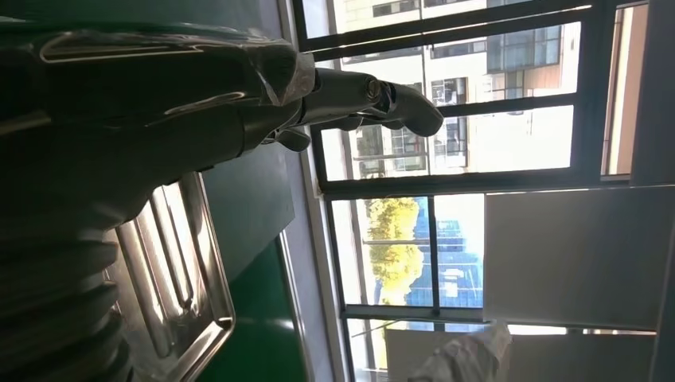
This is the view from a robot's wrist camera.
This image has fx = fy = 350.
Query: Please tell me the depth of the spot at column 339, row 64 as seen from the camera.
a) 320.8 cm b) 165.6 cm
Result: a
